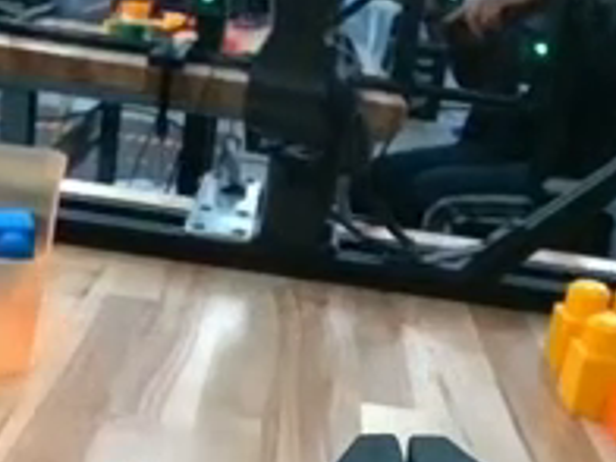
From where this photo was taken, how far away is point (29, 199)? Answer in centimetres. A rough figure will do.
about 75 centimetres
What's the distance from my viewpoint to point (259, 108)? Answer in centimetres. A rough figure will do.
about 70 centimetres
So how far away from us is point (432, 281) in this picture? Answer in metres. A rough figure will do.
about 0.76 metres
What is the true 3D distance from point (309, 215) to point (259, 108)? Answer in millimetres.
about 96 millimetres
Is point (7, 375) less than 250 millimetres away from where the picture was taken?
nope
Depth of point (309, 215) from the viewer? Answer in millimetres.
about 755 millimetres
